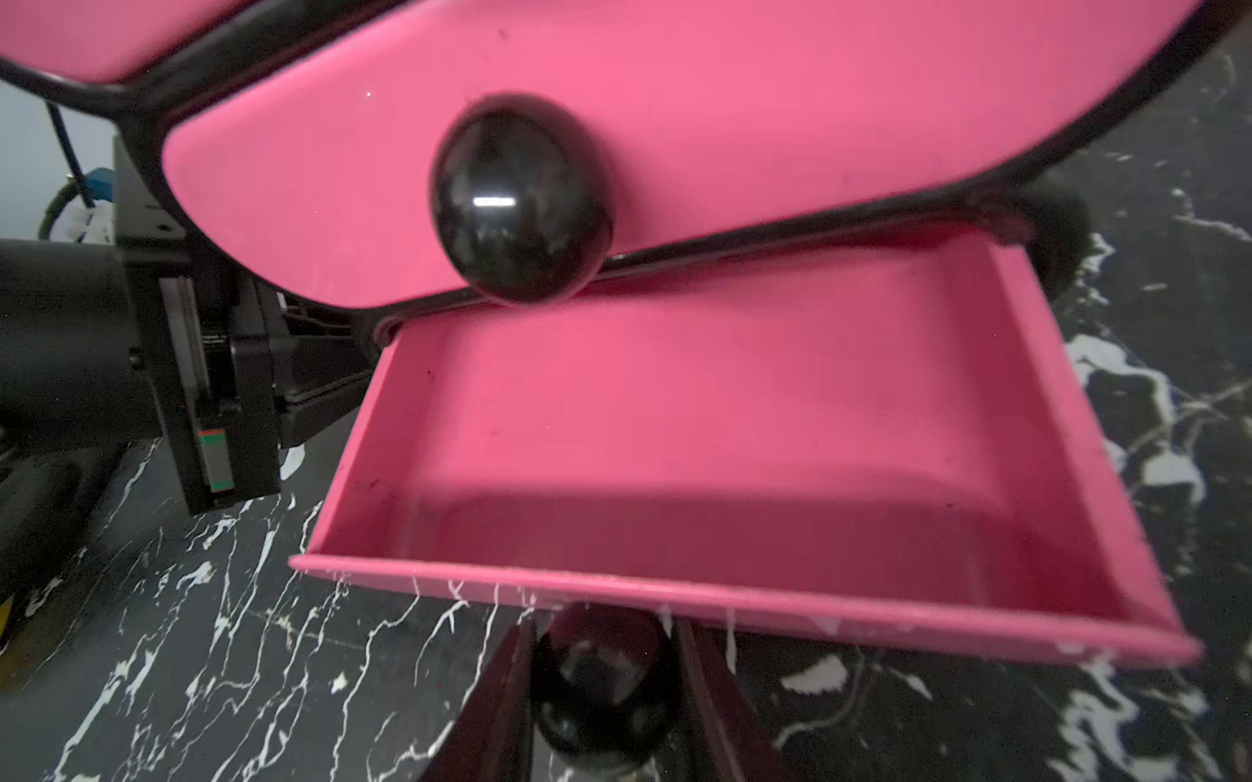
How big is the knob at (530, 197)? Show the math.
True size ≈ 3.0 cm
Edges: (433, 215), (607, 183)
Size in the image = √((607 − 433)² + (215 − 183)²) = 177 px
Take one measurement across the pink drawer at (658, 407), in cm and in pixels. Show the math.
True size ≈ 16.7 cm
Edges: (374, 376), (1105, 456)
Size in the image = √((1105 − 374)² + (456 − 376)²) = 735 px
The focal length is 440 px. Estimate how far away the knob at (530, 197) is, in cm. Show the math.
Distance = focal length × true size / size in the image = 440 × 3.0 / 177 = 7.5 cm
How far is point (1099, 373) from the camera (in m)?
0.114
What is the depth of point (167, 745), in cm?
16.3
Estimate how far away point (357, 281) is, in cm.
11.3
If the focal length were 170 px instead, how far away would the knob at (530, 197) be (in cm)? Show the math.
Distance = focal length × true size / size in the image = 170 × 3.0 / 177 = 2.9 cm
